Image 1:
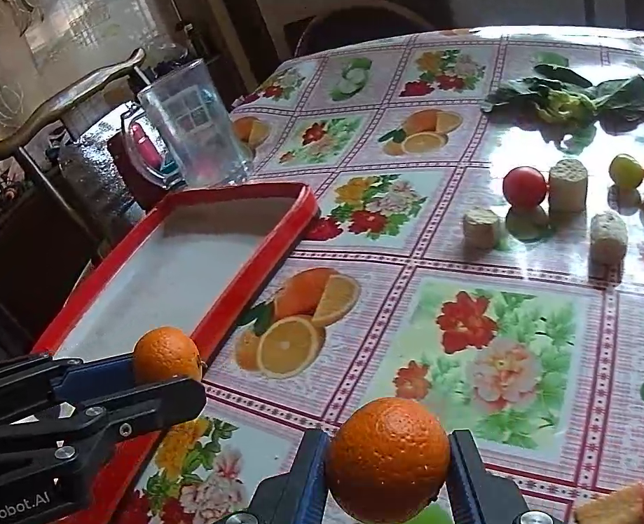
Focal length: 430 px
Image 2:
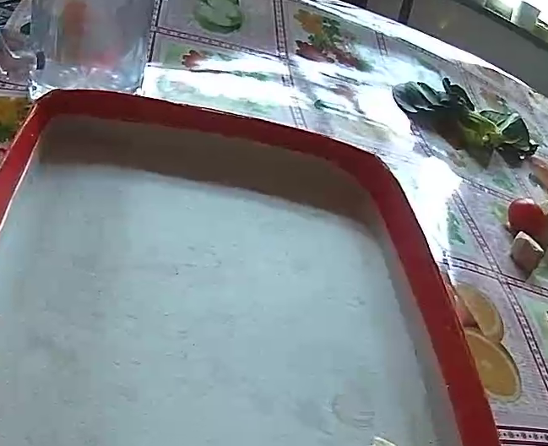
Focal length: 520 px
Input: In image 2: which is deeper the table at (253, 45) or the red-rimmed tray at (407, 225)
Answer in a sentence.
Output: Of the pair the table at (253, 45) and the red-rimmed tray at (407, 225), the one farther out is the table.
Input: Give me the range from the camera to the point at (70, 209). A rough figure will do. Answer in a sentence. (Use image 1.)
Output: The distance between the lens and the point at (70, 209) is 77 cm.
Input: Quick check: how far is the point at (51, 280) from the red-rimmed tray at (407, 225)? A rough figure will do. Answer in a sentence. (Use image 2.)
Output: The point at (51, 280) and the red-rimmed tray at (407, 225) sit about 19 cm from each other.
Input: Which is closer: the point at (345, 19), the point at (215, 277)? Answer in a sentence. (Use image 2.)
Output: Comparing the point at (345, 19) with the point at (215, 277), the nearer to the camera is the point at (215, 277).
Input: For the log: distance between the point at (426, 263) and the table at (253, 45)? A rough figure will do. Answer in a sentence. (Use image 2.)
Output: The real-world distance between the point at (426, 263) and the table at (253, 45) is approximately 31 cm.
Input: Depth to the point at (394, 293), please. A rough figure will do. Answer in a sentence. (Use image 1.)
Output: The point at (394, 293) is at a depth of 26 cm.
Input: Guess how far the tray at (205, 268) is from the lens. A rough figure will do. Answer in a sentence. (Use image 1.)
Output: Looking through the camera, the tray at (205, 268) is about 36 cm away.
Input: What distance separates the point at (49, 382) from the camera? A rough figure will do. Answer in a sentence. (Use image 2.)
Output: In camera coordinates, the point at (49, 382) has a depth of 16 cm.
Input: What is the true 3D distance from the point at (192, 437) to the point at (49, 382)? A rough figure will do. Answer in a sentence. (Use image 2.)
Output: Going straight from the point at (192, 437) to the point at (49, 382) covers 5 cm.
